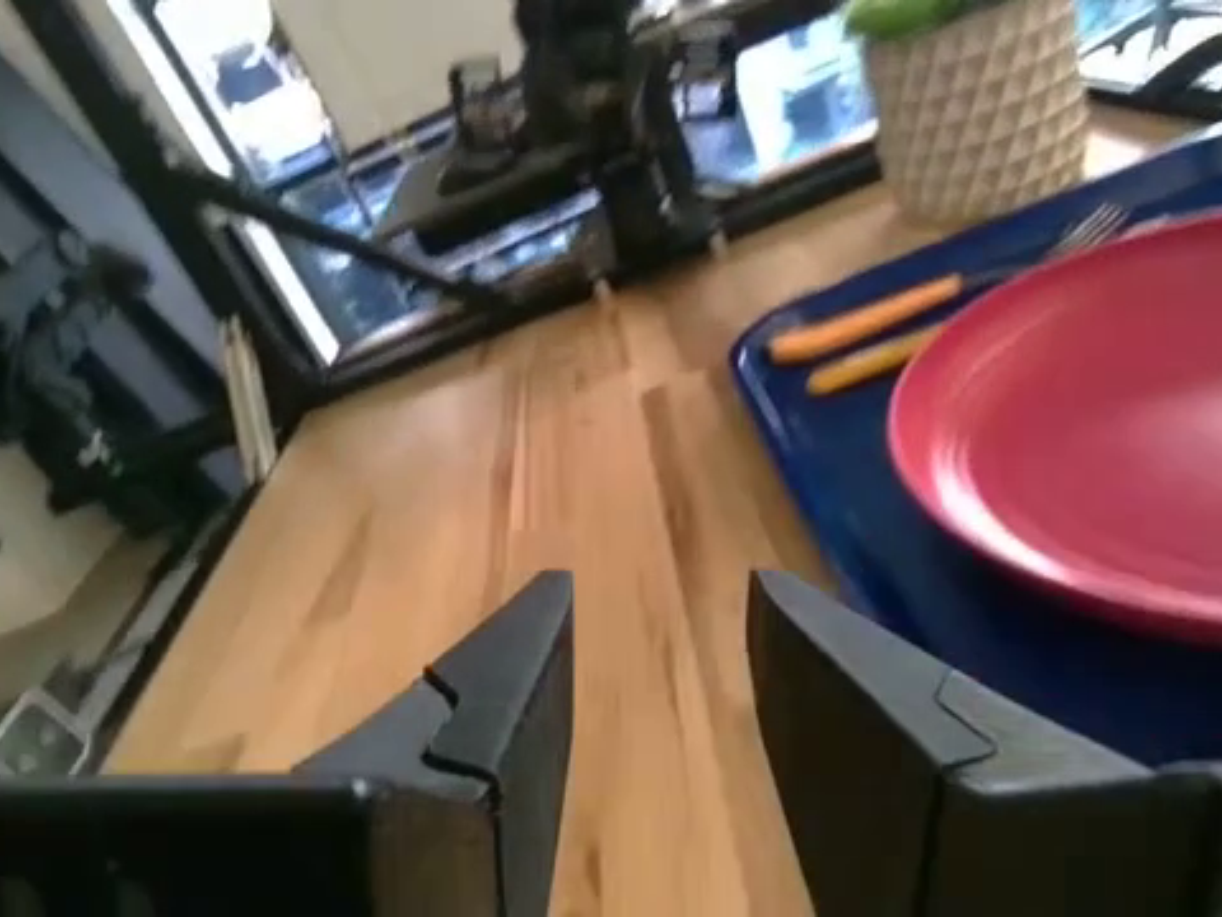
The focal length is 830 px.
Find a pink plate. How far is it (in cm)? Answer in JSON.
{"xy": [1144, 403], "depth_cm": 33.0}
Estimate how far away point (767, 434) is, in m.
0.403
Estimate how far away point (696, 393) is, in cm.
51.4
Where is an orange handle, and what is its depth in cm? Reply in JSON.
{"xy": [805, 342], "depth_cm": 48.2}
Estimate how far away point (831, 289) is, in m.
0.511
